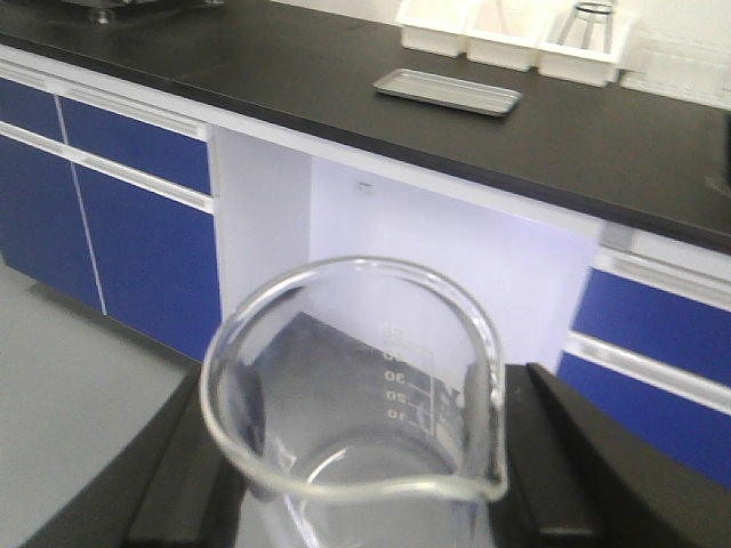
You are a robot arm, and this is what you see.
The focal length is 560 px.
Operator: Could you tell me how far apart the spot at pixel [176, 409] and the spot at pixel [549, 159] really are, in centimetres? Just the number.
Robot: 79.3
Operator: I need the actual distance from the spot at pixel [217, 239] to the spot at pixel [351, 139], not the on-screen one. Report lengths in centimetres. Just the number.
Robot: 41.6
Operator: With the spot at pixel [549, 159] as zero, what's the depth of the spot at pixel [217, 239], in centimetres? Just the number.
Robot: 31.9
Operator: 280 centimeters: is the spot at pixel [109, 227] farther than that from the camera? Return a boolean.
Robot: False
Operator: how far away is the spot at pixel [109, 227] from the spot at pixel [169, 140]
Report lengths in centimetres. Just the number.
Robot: 34.3
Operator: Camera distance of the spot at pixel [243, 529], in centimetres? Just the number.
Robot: 109.9
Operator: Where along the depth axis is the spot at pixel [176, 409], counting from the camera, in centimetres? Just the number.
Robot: 9.6
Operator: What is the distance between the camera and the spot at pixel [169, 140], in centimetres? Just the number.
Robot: 106.3
